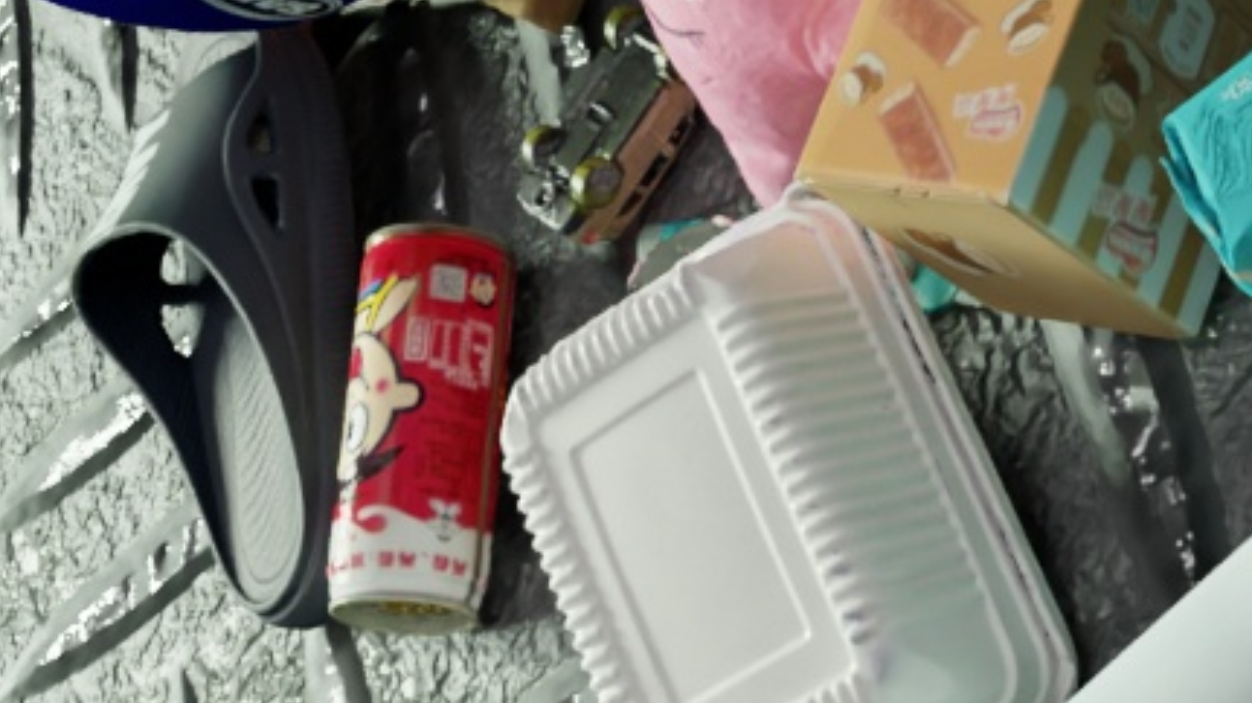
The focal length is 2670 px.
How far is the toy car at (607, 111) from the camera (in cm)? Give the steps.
Opposite edges: (647, 20), (521, 207)
Physical size parallel to the image plane ≈ 7.6 cm
Size in the image = √((647 − 521)² + (207 − 20)²) = 225 px
Depth = focal length × physical size ÷ size in the image = 2670 × 7.6 ÷ 225 = 90.2 cm
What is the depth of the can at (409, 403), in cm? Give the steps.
Opposite edges: (445, 225), (401, 632)
Physical size parallel to the image plane ≈ 14.0 cm
Size in the image = √((445 − 401)² + (632 − 225)²) = 409 px
Depth = focal length × physical size ÷ size in the image = 2670 × 14.0 ÷ 409 = 91.4 cm
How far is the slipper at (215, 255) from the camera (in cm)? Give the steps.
Opposite edges: (311, 30), (257, 614)
Physical size parallel to the image plane ≈ 21.6 cm
Size in the image = √((311 − 257)² + (614 − 30)²) = 586 px
Depth = focal length × physical size ÷ size in the image = 2670 × 21.6 ÷ 586 = 98.4 cm
